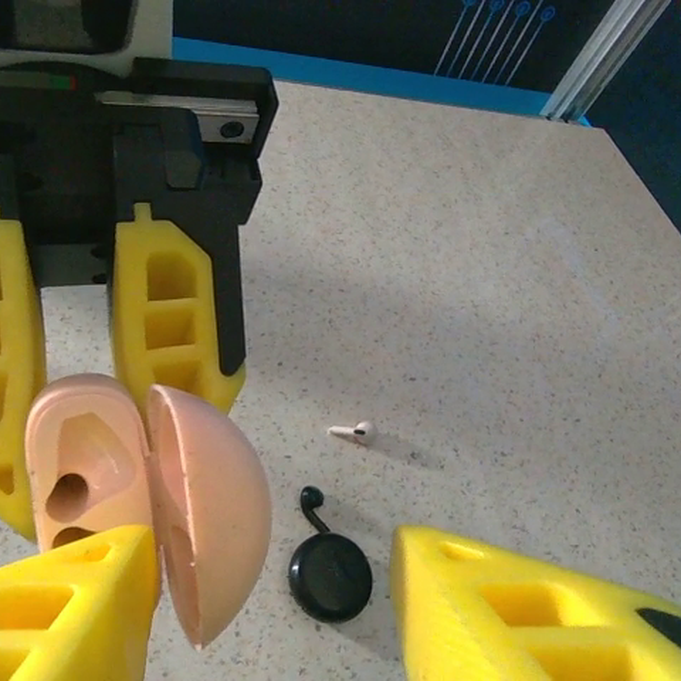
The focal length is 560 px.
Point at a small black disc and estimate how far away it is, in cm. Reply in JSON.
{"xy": [329, 575], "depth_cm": 31.4}
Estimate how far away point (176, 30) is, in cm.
65.5
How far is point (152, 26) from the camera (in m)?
0.12
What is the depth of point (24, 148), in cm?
11.6
